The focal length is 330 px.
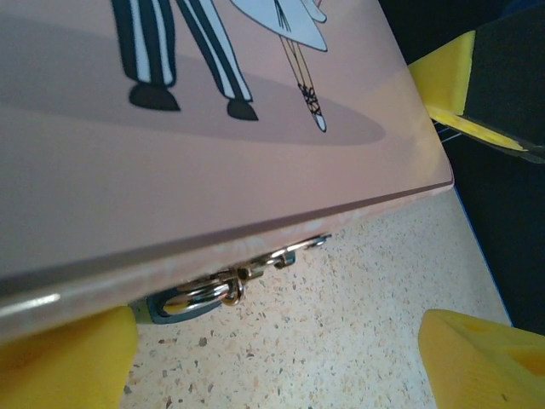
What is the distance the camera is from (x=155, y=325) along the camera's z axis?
0.379 ft

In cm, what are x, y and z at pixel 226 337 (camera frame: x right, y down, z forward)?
(-1.9, 5.4, 13.4)

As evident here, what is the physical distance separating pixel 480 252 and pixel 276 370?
50.4 cm

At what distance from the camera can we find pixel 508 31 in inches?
5.20

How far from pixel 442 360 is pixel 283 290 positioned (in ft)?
0.31

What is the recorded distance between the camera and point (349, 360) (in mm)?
188

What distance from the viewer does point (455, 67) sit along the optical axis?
5.60 inches

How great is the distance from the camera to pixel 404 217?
33.1 centimetres

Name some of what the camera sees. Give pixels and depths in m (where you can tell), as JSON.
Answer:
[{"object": "speckled table", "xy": [341, 342], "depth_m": 0.189}, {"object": "padlock", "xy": [174, 302]}, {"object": "hasp", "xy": [285, 252]}]

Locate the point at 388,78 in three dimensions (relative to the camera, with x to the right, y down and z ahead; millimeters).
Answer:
(46, -50, 131)

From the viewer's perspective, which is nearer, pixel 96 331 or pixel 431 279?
pixel 96 331

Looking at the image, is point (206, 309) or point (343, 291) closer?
point (206, 309)

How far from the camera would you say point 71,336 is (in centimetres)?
7.2

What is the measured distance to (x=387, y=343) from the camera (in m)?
0.23

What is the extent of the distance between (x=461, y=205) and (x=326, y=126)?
57.0 cm

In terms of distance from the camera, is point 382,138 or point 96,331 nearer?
point 96,331

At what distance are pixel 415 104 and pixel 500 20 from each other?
44 mm

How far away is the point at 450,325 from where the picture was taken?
7.8 centimetres
